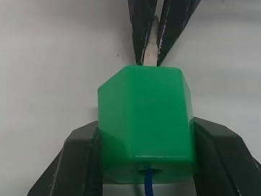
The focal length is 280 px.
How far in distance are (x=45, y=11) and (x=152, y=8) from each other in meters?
0.055

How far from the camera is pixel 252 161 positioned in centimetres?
6.7

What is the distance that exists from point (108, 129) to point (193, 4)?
0.185 ft

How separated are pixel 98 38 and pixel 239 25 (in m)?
0.066

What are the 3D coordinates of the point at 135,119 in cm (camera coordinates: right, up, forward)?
(0.1, -0.6, 7.9)

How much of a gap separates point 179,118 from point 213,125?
12 millimetres

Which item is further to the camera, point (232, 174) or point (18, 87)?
point (18, 87)

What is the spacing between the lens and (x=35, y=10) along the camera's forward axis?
0.131 meters

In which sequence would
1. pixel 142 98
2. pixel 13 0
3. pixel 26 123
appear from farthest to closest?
pixel 13 0 → pixel 26 123 → pixel 142 98

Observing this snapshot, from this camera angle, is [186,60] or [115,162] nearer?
[115,162]

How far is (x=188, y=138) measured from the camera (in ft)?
0.257

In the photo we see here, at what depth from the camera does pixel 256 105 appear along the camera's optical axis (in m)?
0.112

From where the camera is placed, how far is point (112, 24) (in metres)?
0.128

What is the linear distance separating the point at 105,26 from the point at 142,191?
0.074 metres

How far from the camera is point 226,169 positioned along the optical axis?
0.065m

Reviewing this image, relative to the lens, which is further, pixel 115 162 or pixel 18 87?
pixel 18 87

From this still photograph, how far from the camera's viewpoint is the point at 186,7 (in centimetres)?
10.5

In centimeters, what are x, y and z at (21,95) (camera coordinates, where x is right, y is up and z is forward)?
(-4.3, 0.1, 10.8)

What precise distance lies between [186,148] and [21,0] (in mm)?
108

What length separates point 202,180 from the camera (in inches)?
3.10

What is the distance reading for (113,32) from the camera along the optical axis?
0.126m

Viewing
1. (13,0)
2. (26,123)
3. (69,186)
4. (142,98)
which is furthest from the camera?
(13,0)

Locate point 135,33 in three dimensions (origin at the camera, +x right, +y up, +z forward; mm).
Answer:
(2, 25, 111)
